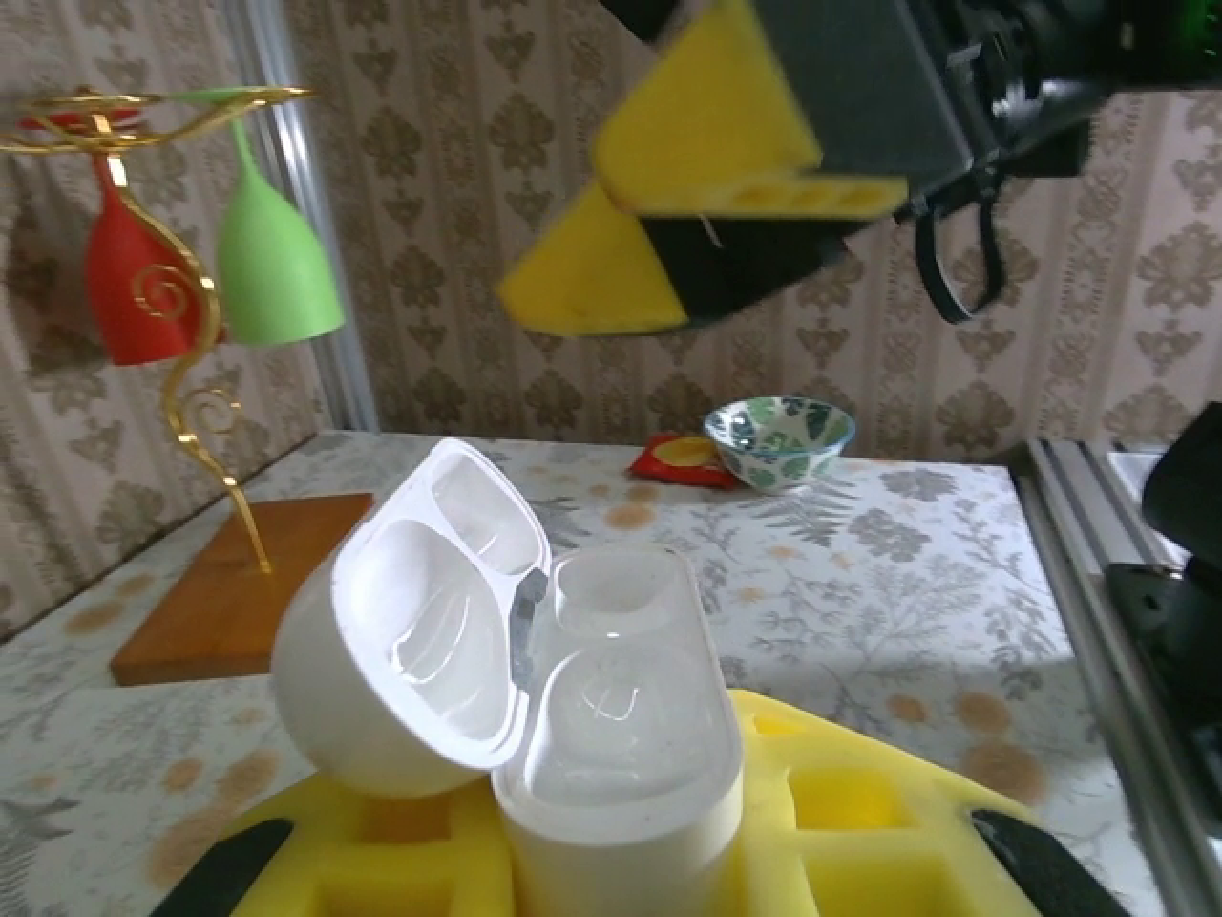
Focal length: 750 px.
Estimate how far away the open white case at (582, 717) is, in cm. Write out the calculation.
Actual size ≈ 3.8 cm
Opposite edges: (337, 552), (737, 822)
Size in pixels = √((737 − 337)² + (822 − 552)²) = 483 px
Distance = focal length × actual size ÷ size in pixels = 750 × 3.8 ÷ 483 = 5.9 cm
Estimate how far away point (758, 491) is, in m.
0.639
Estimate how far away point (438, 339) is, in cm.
82.3
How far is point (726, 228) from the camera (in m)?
0.240
